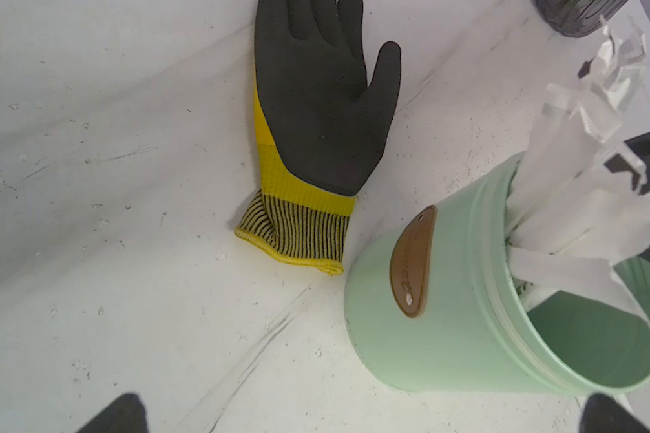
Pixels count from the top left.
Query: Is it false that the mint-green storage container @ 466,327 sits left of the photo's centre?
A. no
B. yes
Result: B.
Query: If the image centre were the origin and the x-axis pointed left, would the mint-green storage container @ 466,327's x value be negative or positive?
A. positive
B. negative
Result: B.
